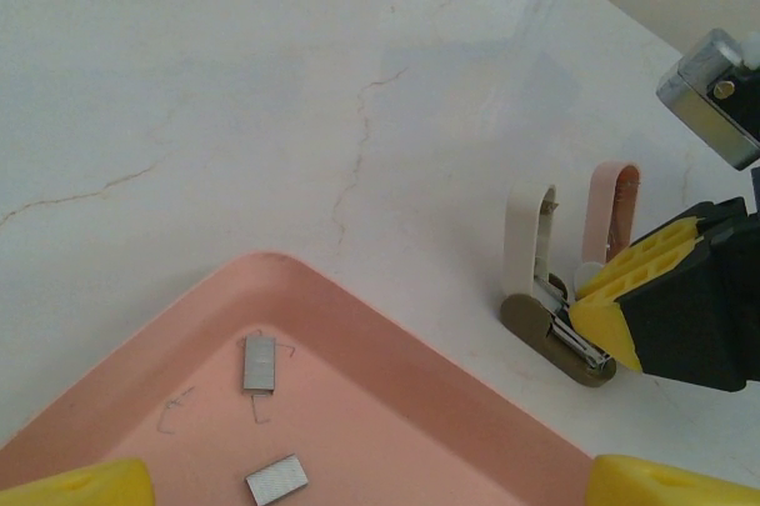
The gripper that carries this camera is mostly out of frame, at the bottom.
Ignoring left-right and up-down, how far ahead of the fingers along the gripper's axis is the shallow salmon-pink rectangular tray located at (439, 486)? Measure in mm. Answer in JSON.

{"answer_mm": 77}

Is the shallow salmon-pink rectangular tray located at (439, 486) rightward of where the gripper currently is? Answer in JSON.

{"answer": true}

